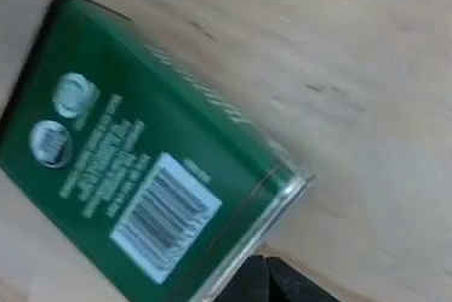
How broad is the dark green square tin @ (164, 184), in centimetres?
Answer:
5.7 centimetres
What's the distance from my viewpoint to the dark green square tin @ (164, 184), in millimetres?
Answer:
97 millimetres
